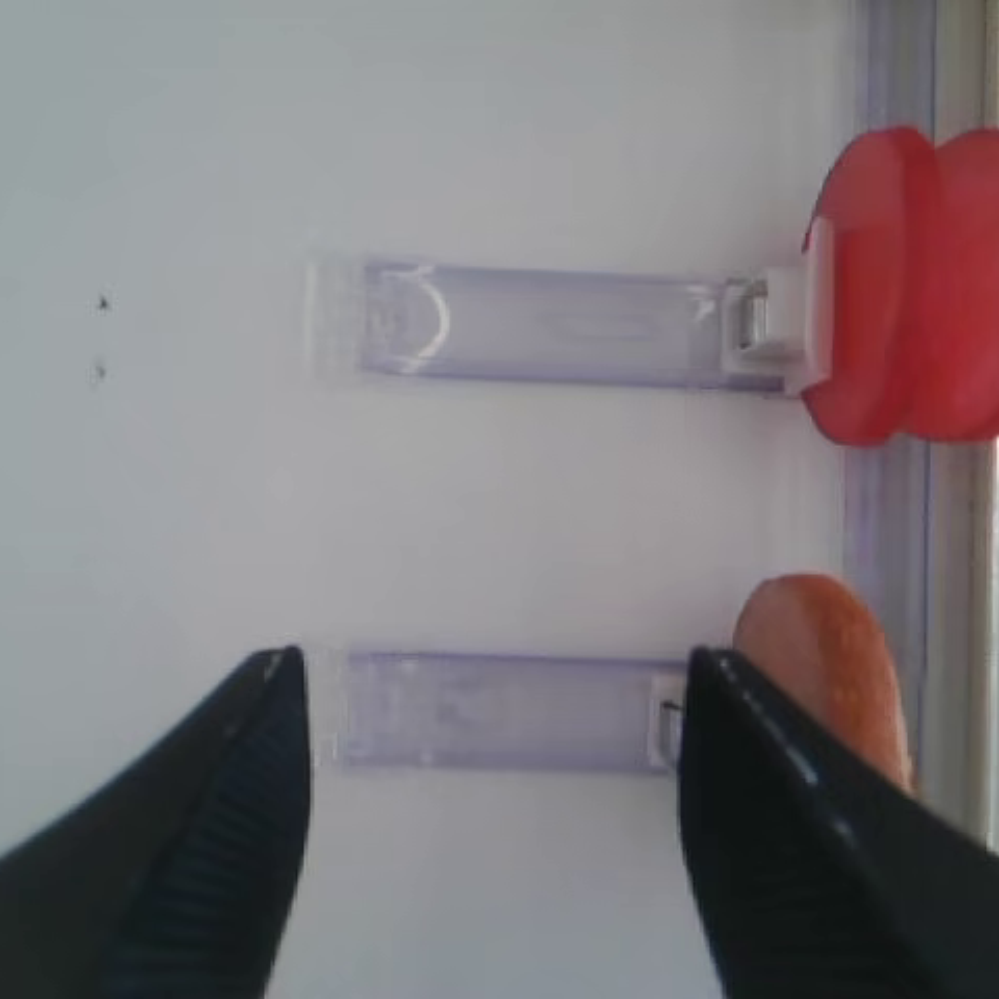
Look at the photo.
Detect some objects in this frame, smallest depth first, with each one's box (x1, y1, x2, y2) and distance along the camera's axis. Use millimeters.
- clear plastic strip: [337, 651, 687, 774]; 304 mm
- clear plastic strip: [327, 258, 783, 391]; 311 mm

